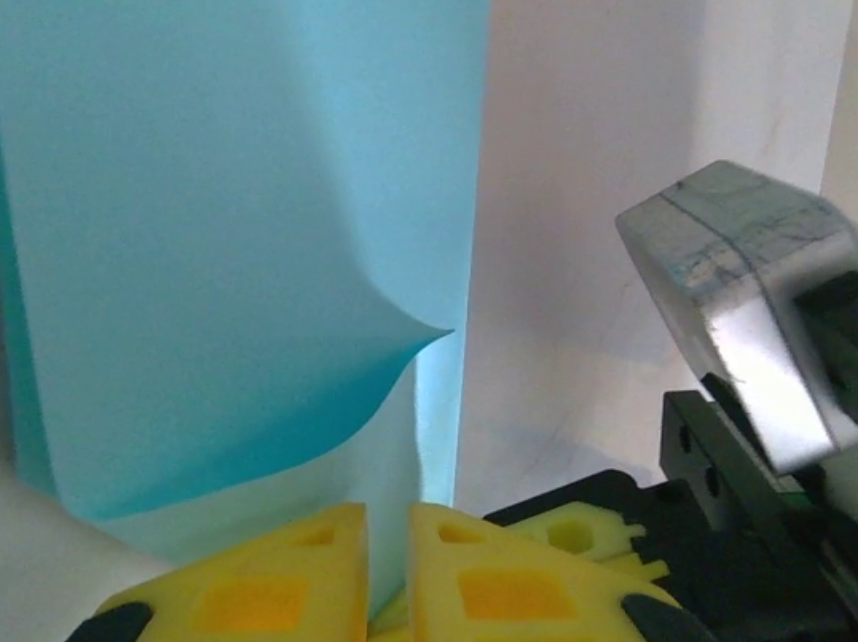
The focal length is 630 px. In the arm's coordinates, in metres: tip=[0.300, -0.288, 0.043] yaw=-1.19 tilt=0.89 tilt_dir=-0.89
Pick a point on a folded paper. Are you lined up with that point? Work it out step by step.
Folded paper: pixel (230, 190)
Going straight down, the gripper lands at: (277, 483)
Offset right in the image ≈ -0.006 m
Offset up in the image ≈ 0.051 m
Image right, in the arm's axes = (cos(yaw), sin(yaw)) = (cos(-1.19), sin(-1.19)) = (0.372, -0.928)
Image up, in the arm's axes = (-sin(yaw), cos(yaw)) = (0.928, 0.372)
Move = offset right × image right + offset up × image up = -0.006 × (0.372, -0.928) + 0.051 × (0.928, 0.372) = (0.045, 0.025) m
Goal = tip + move = (0.300, -0.288) + (0.045, 0.025) = (0.345, -0.263) m
Distance to move = √(0.045² + 0.025²) = 0.051 m
Lined up (within 0.02 m)? 0.051 ≥ 0.02, so no
